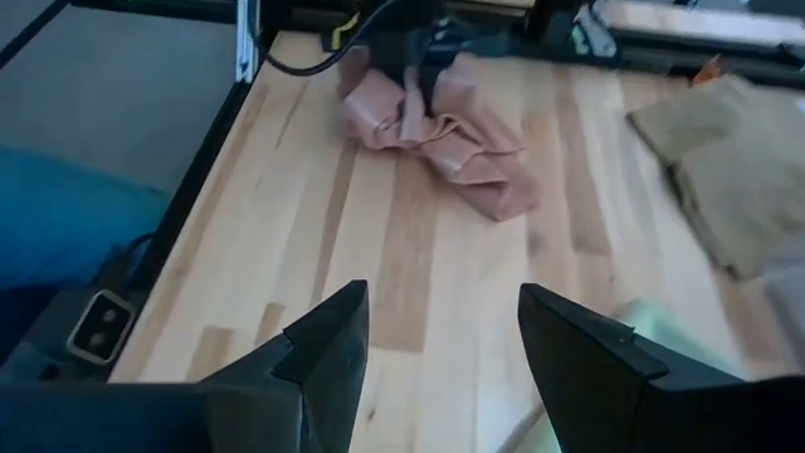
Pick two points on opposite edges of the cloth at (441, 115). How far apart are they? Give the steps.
Physical size ≈ 20.5 cm
Edge pixels: (344, 60), (518, 159)
Apparent size = √((518 - 344)² + (159 - 60)²) = 200 px
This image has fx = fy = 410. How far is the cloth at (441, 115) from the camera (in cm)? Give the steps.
Depth = focal length · physical size / apparent size = 410 · 20.5 / 200 = 42.0 cm
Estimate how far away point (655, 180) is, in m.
0.441
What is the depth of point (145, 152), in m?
1.480
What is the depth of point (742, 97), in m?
0.458
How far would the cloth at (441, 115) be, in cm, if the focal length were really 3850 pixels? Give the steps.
Depth = focal length · physical size / apparent size = 3850 · 20.5 / 200 = 394.6 cm
